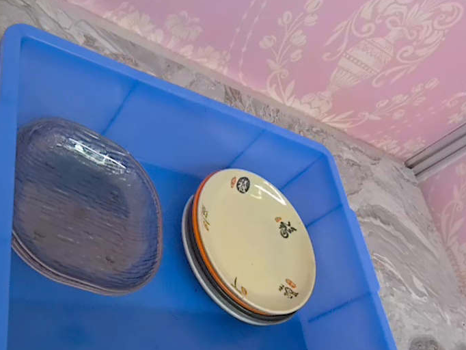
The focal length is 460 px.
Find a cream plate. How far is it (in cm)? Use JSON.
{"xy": [257, 236], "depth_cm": 49.2}
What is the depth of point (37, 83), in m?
0.373
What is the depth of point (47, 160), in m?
0.390
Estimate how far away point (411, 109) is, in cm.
82.2
